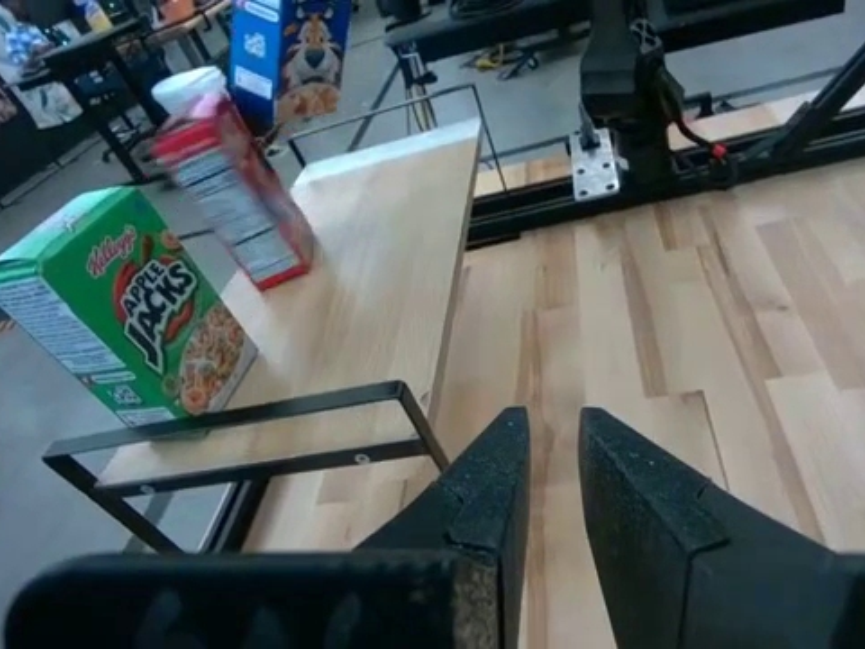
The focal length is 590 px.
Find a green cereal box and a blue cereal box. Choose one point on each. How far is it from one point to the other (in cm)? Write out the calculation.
Green cereal box: pixel (101, 287), depth ≈ 27.3 cm
Blue cereal box: pixel (289, 33), depth ≈ 37.9 cm
Gap in the image plane ≈ 18.1 cm
Depth gap = 37.9 − 27.3 = 10.6 cm
Total distance = √(gap in the image plane² + depth gap²) = √(18.1² + 10.6²) = 21.0 cm
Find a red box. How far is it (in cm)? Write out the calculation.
Position in the image: (209, 154)
Opposite edges: (185, 115), (289, 277)
Apparent size = √((289 − 185)² + (277 − 115)²) = 193 px
True size ≈ 12.3 cm
Depth = focal length × true size ÷ apparent size = 590 × 12.3 ÷ 193 = 37.6 cm
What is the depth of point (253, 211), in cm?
39.4
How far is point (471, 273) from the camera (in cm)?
64.3
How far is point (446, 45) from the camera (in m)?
0.99
